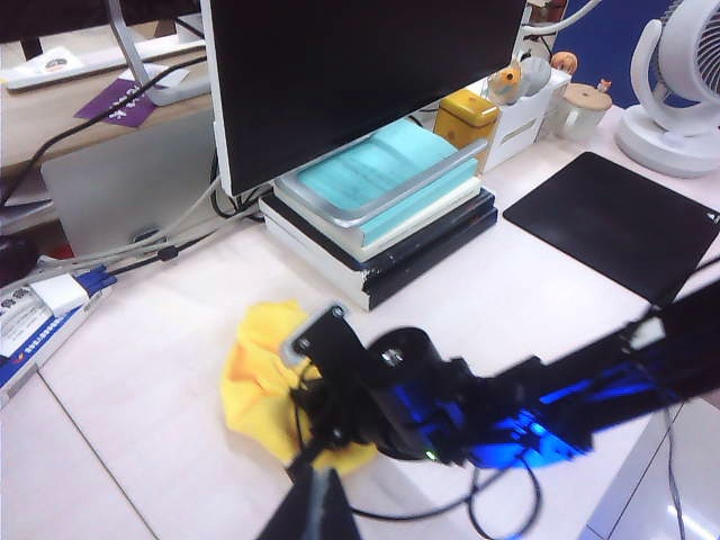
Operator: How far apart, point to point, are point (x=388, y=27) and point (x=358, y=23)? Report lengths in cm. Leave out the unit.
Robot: 5.1
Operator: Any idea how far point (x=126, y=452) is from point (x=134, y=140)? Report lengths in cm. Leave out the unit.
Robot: 34.6
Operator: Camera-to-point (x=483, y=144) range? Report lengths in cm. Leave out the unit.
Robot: 78.5
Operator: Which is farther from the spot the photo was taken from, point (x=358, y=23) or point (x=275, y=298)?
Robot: point (x=275, y=298)
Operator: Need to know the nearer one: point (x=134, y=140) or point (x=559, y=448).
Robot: point (x=559, y=448)
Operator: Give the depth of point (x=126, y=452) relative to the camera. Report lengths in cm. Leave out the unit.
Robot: 49.0
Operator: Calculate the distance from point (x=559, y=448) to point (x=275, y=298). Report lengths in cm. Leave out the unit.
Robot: 40.6
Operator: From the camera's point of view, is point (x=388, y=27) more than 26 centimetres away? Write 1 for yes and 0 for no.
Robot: 1
